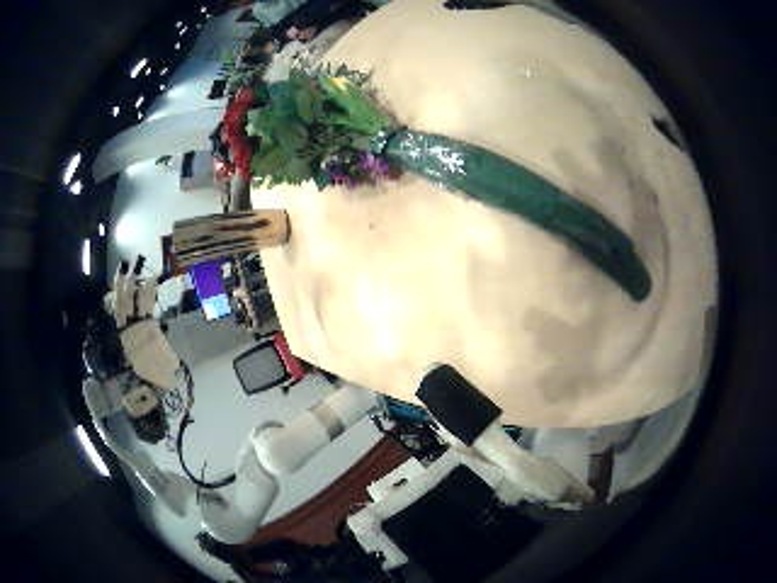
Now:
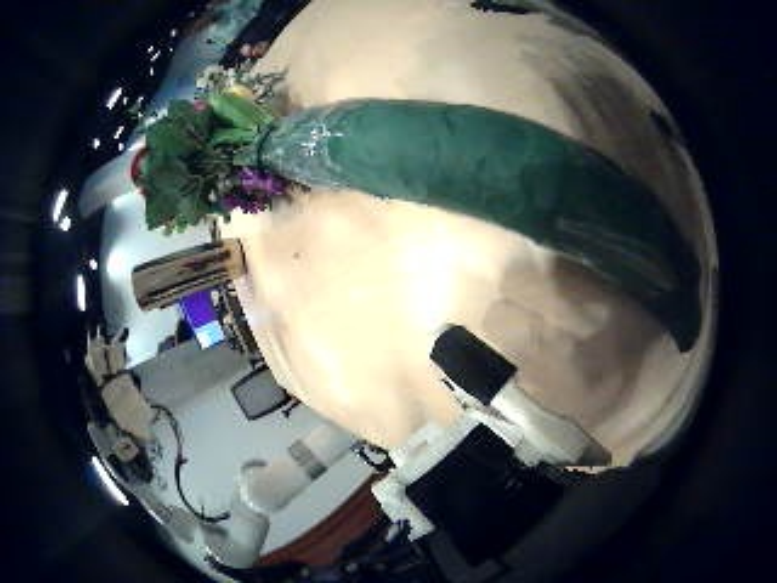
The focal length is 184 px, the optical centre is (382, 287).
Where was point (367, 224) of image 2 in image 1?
[447, 211]
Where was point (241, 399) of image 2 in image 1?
[241, 373]
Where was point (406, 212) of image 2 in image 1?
[476, 208]
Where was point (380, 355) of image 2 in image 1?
[436, 303]
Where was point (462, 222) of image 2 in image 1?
[507, 218]
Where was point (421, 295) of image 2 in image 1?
[477, 257]
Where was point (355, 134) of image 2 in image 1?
[476, 168]
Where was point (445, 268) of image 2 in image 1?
[494, 242]
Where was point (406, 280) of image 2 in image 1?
[469, 248]
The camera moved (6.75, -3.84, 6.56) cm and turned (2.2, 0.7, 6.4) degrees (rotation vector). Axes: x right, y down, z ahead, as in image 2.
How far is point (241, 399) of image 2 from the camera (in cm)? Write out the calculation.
Same point in image 1: (241, 373)
Lens distortion: too large to triangulate
Estimated depth ≈ 131.2 cm
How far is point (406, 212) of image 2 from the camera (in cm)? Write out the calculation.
Same point in image 1: (476, 208)
Lens distortion: too large to triangulate
Estimated depth ≈ 10.0 cm
